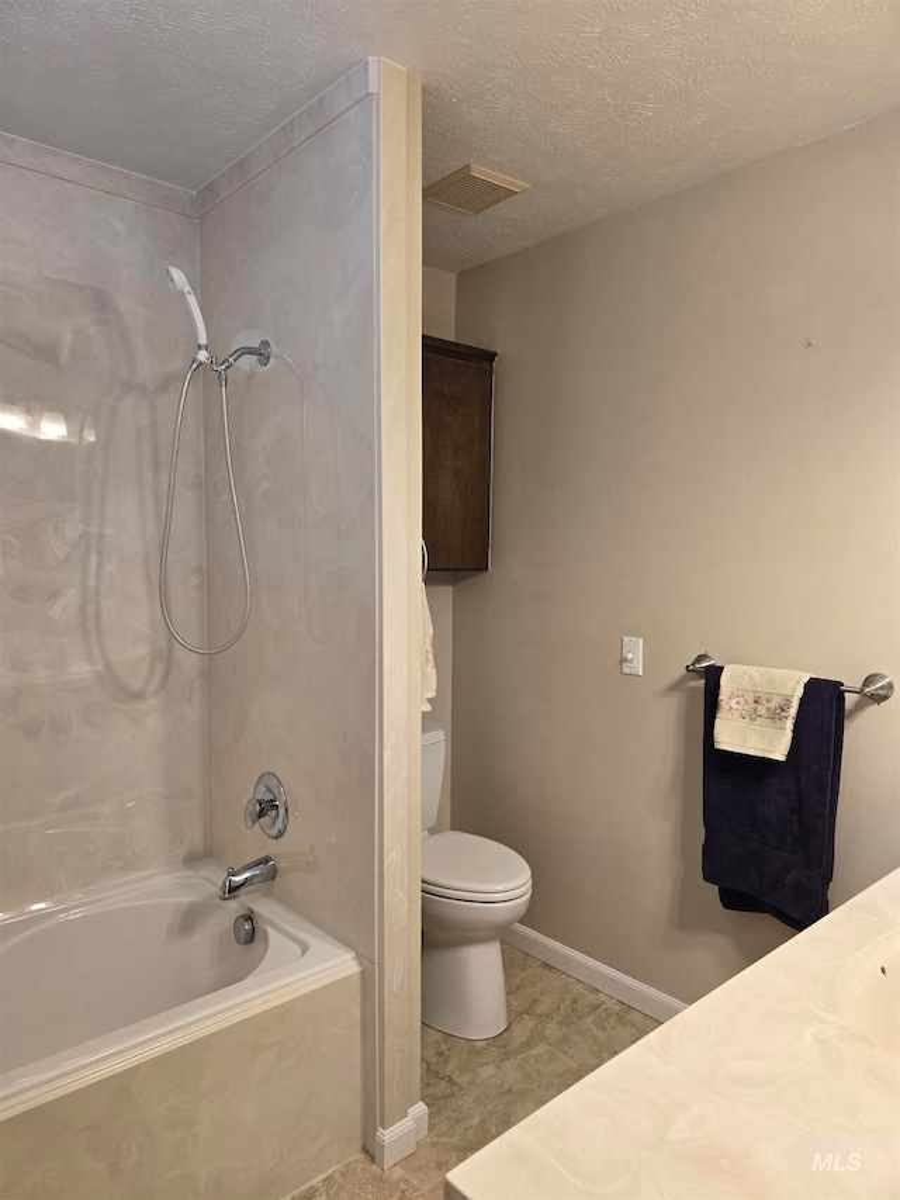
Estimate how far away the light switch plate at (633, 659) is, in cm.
260.2
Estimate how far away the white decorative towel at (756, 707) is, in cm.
217.6
